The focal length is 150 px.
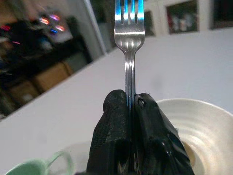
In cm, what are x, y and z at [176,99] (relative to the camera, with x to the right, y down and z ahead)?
(8.9, 1.9, 22.7)

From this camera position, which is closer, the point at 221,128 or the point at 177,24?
the point at 221,128

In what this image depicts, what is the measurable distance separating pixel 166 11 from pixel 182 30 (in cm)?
16.9

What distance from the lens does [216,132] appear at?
0.656 feet

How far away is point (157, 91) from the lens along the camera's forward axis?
0.380 meters

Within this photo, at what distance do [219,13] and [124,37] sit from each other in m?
1.086

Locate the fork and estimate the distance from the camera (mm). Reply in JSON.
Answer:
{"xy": [129, 32], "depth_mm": 114}

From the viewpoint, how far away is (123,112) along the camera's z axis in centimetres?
7.1

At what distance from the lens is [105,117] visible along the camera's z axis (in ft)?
0.235

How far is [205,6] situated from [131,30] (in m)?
1.024

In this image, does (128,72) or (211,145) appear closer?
(128,72)

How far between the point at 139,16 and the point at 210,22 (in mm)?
1026

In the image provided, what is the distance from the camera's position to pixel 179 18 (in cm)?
100.1

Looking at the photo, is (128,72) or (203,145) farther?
(203,145)

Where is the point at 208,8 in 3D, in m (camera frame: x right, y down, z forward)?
(0.539, -0.470, 0.880)

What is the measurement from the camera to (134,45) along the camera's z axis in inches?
4.33

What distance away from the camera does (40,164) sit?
22.2 centimetres

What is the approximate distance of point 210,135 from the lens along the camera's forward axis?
207mm
